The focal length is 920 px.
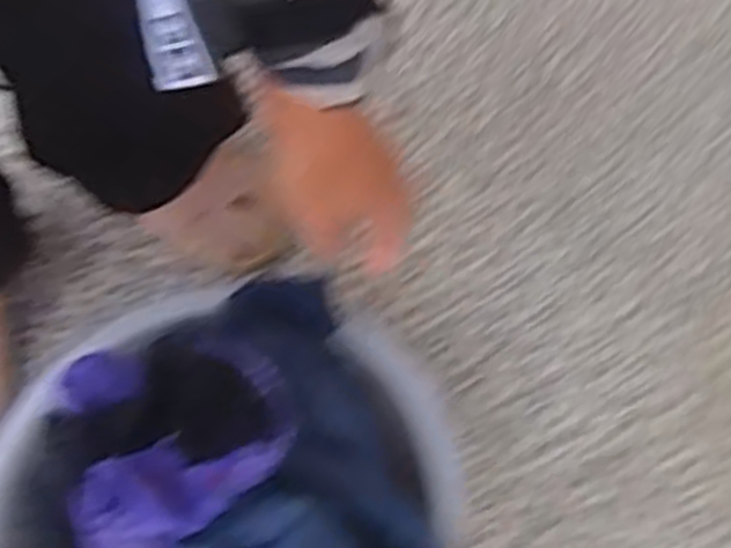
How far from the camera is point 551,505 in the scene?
707mm

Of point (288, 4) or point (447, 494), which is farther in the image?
point (447, 494)

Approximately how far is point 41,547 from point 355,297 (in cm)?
31.3

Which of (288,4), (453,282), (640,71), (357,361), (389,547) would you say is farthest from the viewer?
(640,71)

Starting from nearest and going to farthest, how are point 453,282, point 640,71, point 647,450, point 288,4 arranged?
point 288,4 → point 647,450 → point 453,282 → point 640,71

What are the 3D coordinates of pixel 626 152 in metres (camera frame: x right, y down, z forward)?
(0.244, -0.114, 0.835)

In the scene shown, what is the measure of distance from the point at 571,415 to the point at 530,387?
0.040m

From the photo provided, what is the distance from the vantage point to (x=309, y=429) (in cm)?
58.6

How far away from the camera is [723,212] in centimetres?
80.0

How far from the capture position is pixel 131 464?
0.511m

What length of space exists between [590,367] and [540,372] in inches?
1.63

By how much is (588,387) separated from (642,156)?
23.5cm

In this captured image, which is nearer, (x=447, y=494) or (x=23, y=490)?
(x=447, y=494)

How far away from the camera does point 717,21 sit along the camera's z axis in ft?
2.875

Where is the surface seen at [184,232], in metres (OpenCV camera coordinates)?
(-0.153, -0.036, 0.806)

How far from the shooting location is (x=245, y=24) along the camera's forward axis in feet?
1.316

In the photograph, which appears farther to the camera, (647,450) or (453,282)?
(453,282)

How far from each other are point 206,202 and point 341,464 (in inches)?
11.36

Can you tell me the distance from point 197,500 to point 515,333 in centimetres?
34.5

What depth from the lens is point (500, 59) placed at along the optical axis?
89.1 centimetres

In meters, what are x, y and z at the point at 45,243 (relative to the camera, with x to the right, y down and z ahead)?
(-0.278, -0.028, 0.837)

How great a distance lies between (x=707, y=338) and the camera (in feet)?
2.459

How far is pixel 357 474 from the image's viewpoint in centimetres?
58.0
